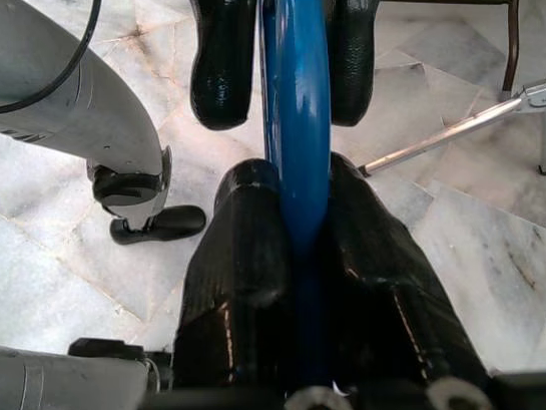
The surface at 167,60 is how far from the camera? 39.6 inches
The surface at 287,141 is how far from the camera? 2.6 inches
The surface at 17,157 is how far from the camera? 34.7 inches
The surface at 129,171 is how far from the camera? 16.6 inches
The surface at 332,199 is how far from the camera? 2.7 inches
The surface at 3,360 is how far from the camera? 10.1 inches
